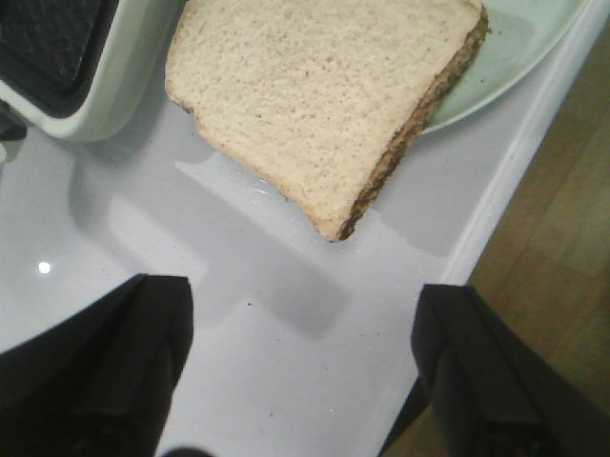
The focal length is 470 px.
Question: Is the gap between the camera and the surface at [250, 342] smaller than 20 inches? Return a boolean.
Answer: True

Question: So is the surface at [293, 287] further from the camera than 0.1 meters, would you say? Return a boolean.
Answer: True

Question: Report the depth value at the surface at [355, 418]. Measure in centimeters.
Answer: 23.3 centimeters.

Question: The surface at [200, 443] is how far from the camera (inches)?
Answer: 11.1 inches.

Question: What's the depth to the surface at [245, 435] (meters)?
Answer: 0.265 meters.

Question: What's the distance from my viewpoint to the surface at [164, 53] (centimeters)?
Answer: 28.7 centimeters.

